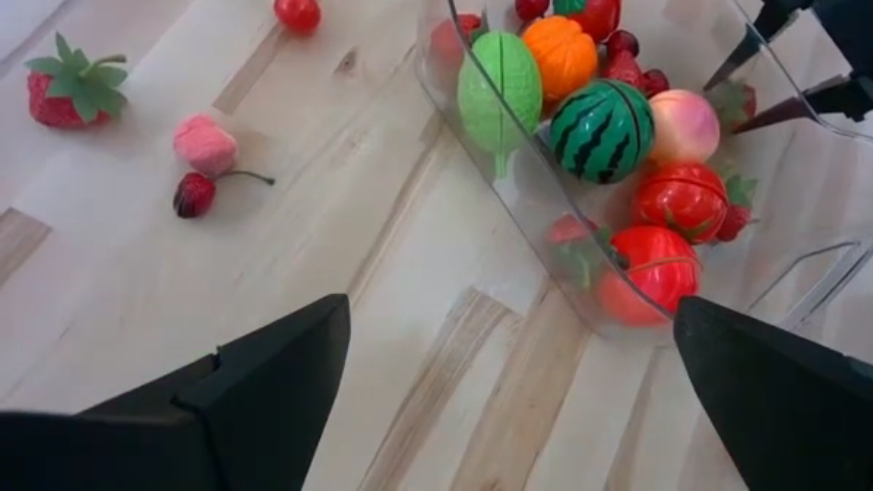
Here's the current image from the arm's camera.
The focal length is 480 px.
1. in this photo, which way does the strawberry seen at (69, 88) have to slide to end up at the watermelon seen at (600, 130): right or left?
right
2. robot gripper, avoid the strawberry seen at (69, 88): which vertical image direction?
down
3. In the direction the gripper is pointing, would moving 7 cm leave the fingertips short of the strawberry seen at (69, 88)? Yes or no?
yes
